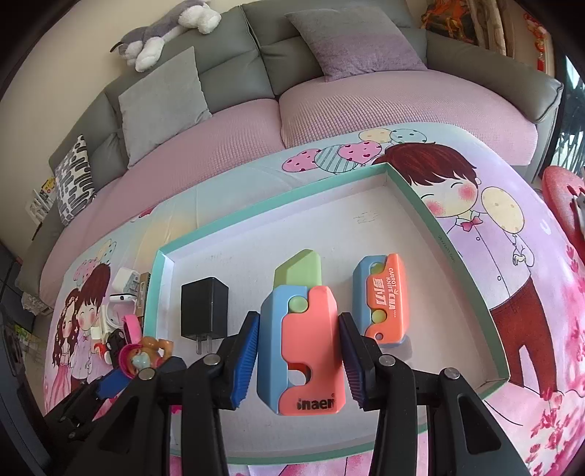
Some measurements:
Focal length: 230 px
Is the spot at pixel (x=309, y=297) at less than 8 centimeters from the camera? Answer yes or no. No.
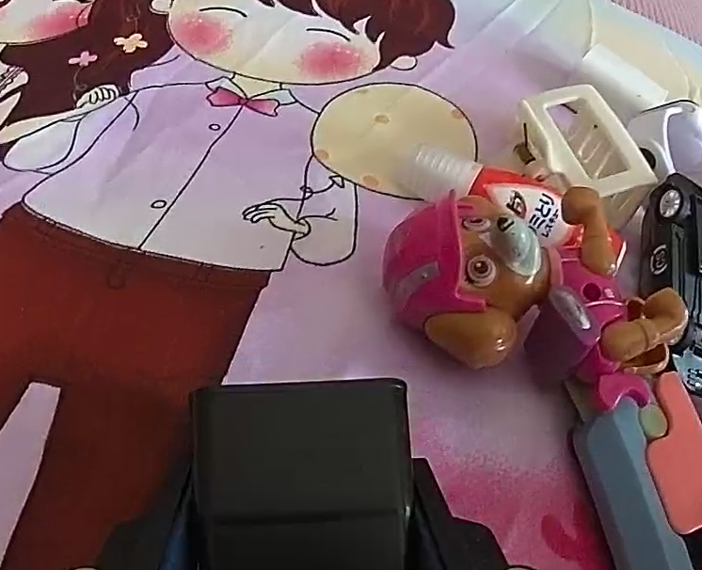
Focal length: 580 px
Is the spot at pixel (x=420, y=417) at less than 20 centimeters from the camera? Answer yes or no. Yes.
